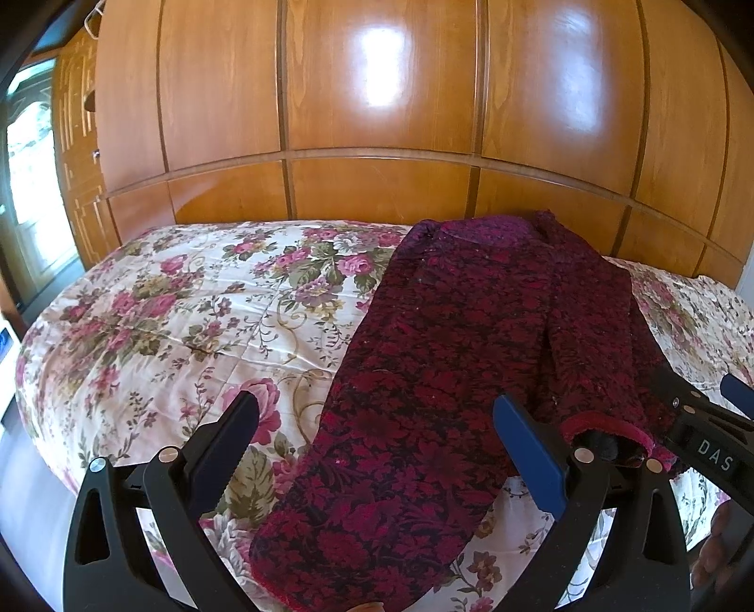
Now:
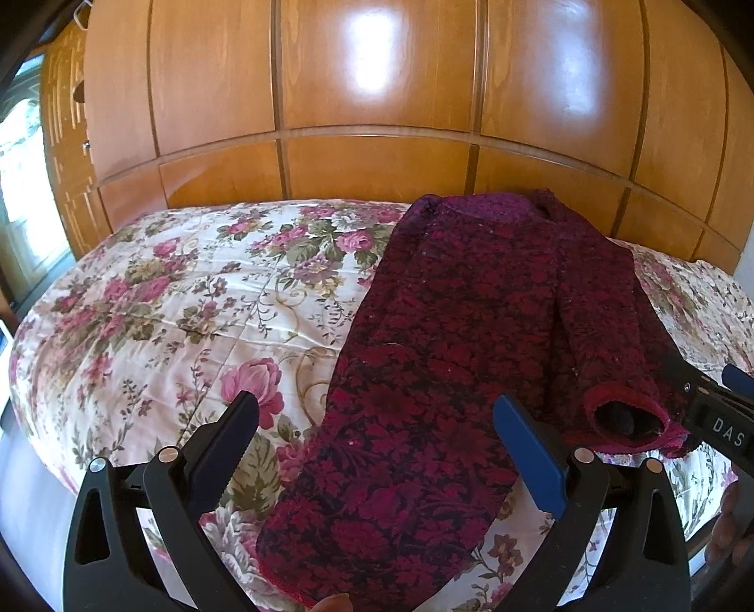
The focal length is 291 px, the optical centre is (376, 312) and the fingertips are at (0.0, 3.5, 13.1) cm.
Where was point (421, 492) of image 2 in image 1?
[400, 509]
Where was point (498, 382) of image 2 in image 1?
[481, 409]
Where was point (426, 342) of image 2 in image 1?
[415, 368]
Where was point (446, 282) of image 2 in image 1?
[439, 309]
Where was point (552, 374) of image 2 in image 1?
[537, 400]
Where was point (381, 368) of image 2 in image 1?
[370, 393]
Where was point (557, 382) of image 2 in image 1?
[540, 408]
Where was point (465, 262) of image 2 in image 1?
[459, 289]
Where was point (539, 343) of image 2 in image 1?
[525, 370]
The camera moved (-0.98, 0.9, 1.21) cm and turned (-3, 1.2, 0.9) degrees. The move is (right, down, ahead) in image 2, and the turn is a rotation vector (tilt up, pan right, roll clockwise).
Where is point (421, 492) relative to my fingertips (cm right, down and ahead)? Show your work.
In image 1: (400, 509)
Lens distortion: too large to triangulate
Depth by eye ≈ 11.5 cm
Right of the camera ≈ 2.1 cm
Down from the camera ≈ 8.4 cm
From the fingertips = (right, down, depth) - fingertips = (2.1, 8.4, 11.5) - (0.0, 3.5, 13.1) = (2.1, 4.9, -1.6) cm
Would closing now pinch that exact spot? no
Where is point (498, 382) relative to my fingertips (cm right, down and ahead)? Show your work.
In image 1: (481, 409)
Lens distortion: small
Corrected for the turn = (481, 409) rotated by (3, -1.2, -0.9) degrees = (474, 390)
Disparity in x = 474 - 498 = -24 px
Pixels from centre = 474 - 376 = 98 px
Depth = (focal length * move right - pixels from centre * move ahead) / disparity = (291 * (-0.98) - 98 * 1.21) / (-24) = (-285.18 - 118.58) / (-24) = -403.76 / (-24) = 16.8 cm
Right of the camera ≈ 7.7 cm
Down from the camera ≈ 4.4 cm
From the fingertips = (right, down, depth) - fingertips = (7.7, 4.4, 16.8) - (0.0, 3.5, 13.1) = (7.7, 0.9, 3.7) cm
Would closing now pinch that exact spot? no
